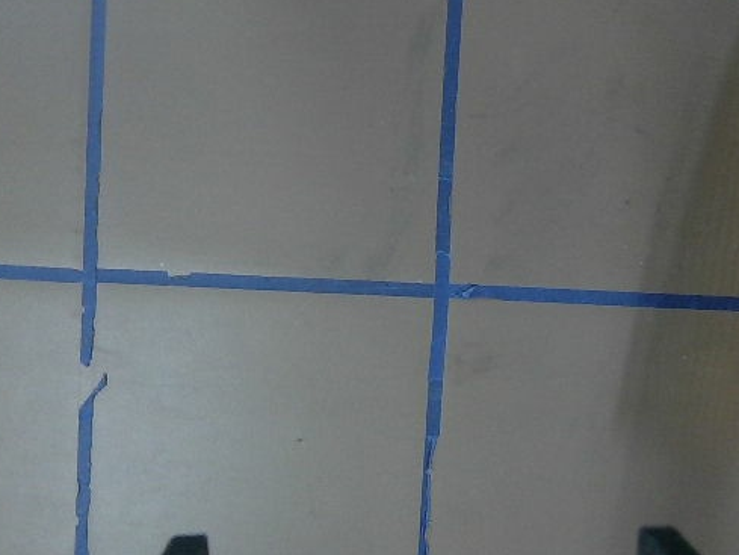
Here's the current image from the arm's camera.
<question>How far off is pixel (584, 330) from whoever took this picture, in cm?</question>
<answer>48.3 cm.</answer>
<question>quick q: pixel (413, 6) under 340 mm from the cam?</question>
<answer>No.</answer>
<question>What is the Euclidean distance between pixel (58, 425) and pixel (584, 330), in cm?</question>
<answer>37.4 cm.</answer>
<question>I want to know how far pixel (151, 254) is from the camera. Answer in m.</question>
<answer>0.487 m.</answer>
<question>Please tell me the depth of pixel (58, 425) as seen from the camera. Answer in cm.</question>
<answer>49.2 cm.</answer>
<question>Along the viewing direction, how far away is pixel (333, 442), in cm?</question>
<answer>48.8 cm.</answer>
